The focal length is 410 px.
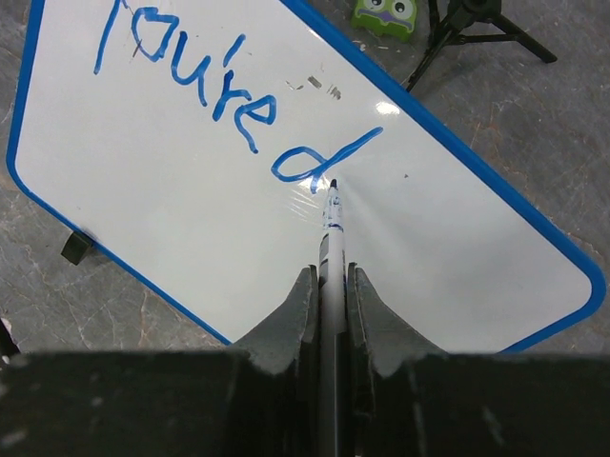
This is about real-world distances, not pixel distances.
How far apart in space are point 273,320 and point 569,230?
347mm

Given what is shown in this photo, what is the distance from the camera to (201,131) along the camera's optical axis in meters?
0.21

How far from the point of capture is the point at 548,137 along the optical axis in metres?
0.34

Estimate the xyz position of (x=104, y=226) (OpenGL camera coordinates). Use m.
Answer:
(-0.128, 0.001, -0.275)

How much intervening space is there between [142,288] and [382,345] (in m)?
0.28

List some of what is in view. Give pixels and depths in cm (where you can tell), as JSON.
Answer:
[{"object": "thin marker", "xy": [332, 224]}, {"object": "whiteboard", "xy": [473, 219], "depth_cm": 18.2}]

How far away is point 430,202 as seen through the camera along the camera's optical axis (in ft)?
0.61

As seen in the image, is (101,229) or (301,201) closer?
(301,201)

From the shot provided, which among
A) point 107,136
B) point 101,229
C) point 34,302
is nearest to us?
point 107,136

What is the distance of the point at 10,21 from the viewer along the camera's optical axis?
310 millimetres

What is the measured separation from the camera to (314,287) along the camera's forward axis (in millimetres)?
119

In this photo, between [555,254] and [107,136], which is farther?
[107,136]

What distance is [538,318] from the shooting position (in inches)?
7.74

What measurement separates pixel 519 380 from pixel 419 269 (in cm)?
18.1

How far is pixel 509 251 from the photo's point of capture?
0.18m

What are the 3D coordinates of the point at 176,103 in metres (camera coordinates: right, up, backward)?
(-0.062, 0.061, -0.208)

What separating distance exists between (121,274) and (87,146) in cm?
10.9

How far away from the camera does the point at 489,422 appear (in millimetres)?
29
